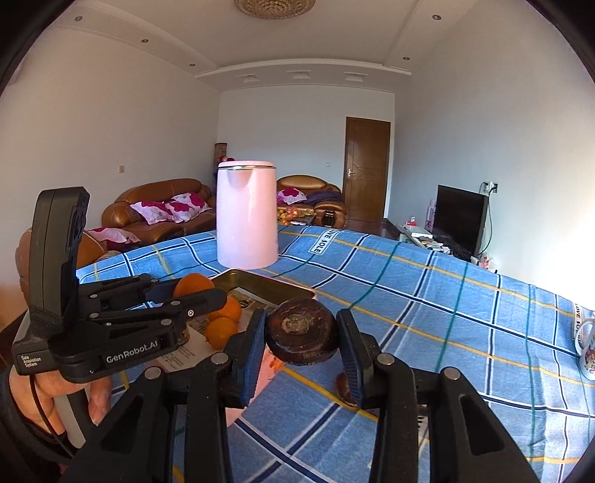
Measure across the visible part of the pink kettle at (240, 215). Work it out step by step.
Actual size ≈ 12.3 cm
Edge pixels: (216, 215), (276, 215)
Apparent size = 276 - 216 = 60 px
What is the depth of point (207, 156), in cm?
385.3
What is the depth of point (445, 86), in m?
1.563
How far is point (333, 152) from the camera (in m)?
3.992
